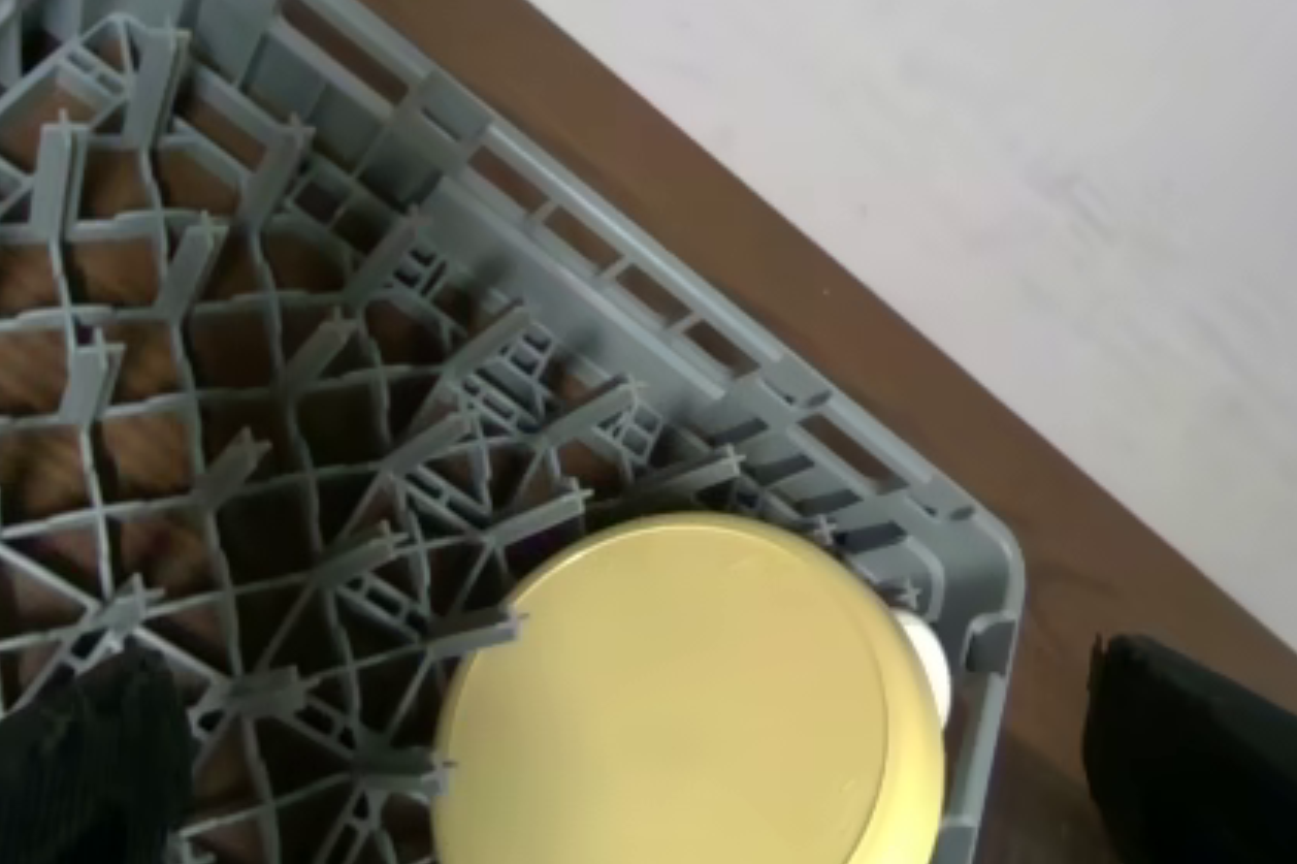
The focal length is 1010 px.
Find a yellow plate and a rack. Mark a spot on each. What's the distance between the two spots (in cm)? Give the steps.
Yellow plate: pixel (679, 707), depth ≈ 34.5 cm
Rack: pixel (91, 493), depth ≈ 36.3 cm
Offset across the image ≈ 22.4 cm
Depth offset = 36.3 - 34.5 = 1.8 cm
Straight-line distance = sqrt(offset across the image^2 + depth offset^2) = sqrt(22.4^2 + 1.8^2) = 22.5 cm
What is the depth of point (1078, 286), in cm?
57.3
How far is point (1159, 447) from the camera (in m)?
0.644
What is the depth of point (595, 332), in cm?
47.3
